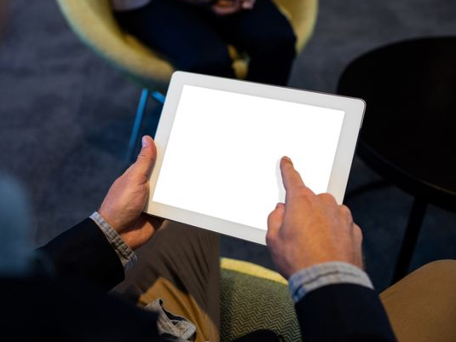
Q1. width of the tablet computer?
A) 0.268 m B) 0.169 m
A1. A

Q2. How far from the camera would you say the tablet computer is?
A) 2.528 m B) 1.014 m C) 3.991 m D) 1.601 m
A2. B

